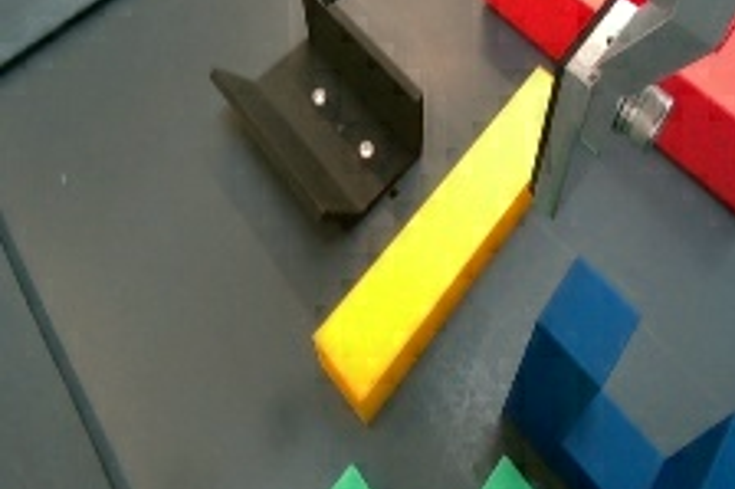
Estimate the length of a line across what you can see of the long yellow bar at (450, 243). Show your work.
True size ≈ 4.5 cm
Edges: (415, 217), (481, 266)
Apparent size = √((481 - 415)² + (266 - 217)²) = 82 px
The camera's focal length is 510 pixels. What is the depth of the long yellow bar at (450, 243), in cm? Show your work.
Distance from the camera = focal length × true size / apparent size = 510 × 4.5 / 82 = 28.0 cm
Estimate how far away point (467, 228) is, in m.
0.293
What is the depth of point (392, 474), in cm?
27.3
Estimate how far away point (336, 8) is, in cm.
35.5
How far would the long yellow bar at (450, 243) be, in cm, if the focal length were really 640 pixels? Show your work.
Distance from the camera = focal length × true size / apparent size = 640 × 4.5 / 82 = 35.1 cm
